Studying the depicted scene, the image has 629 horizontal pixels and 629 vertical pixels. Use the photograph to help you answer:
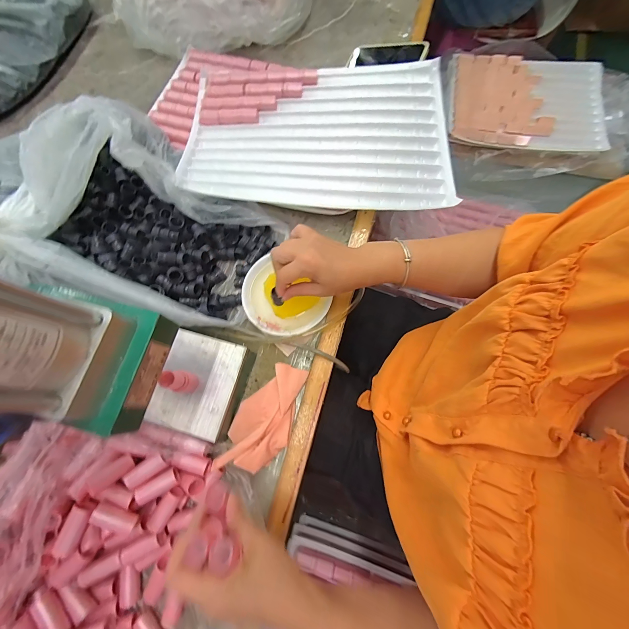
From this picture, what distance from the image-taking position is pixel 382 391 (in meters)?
0.416

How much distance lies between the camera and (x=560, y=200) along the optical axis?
86.9 cm

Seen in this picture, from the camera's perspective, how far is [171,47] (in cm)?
60.1

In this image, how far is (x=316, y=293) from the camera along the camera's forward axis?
36.9 cm

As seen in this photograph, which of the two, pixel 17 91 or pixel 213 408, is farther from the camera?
pixel 17 91

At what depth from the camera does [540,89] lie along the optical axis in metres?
0.798

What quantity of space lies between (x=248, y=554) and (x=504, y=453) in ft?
0.779

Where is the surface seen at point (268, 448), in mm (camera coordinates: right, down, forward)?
(-61, 174, 376)

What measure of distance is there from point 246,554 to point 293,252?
30.8 centimetres

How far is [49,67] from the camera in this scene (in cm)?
62.7

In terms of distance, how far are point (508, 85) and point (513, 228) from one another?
0.788 meters

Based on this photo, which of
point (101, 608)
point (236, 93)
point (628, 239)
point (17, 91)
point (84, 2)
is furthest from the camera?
point (84, 2)

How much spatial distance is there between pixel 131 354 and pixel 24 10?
898 mm

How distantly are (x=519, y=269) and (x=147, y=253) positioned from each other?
482 millimetres

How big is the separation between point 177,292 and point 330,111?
0.421 metres

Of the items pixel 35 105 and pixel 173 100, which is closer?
pixel 173 100

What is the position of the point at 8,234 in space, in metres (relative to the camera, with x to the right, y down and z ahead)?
(-0.388, -0.102, 0.363)

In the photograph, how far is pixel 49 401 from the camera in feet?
0.564

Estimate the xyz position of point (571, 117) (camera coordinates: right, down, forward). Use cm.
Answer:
(68.3, -52.5, 77.0)

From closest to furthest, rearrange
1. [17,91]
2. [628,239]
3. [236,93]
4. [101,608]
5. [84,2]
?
1. [628,239]
2. [101,608]
3. [236,93]
4. [17,91]
5. [84,2]

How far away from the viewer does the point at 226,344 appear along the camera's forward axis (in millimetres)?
388

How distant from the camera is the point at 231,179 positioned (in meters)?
0.454

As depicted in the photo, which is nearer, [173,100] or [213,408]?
[213,408]
